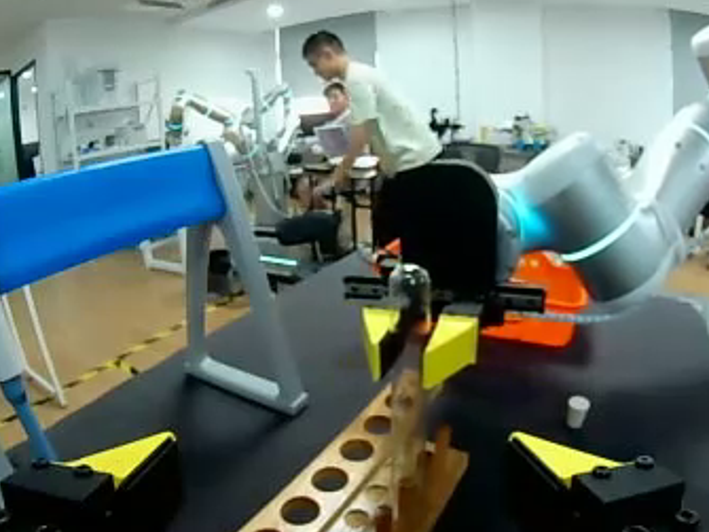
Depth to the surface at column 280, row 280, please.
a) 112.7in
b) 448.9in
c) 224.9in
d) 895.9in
a
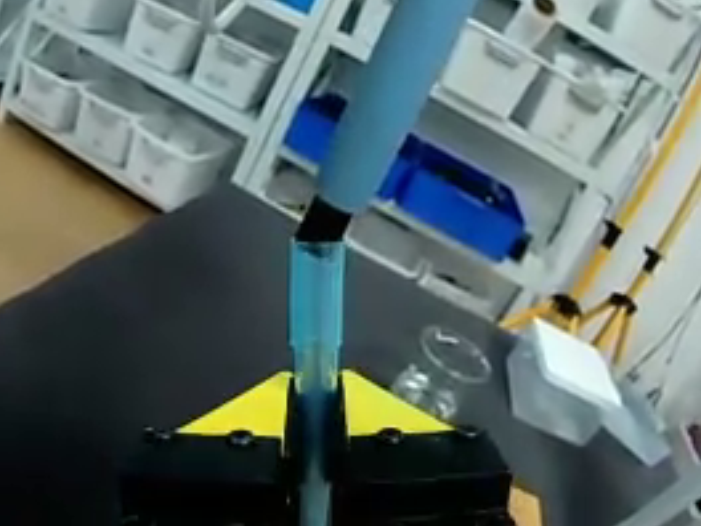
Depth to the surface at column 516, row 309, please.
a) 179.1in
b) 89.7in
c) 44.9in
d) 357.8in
b
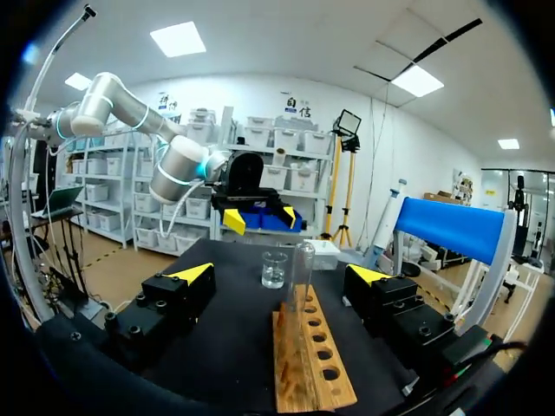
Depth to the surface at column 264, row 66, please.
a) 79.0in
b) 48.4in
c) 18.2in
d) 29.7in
a
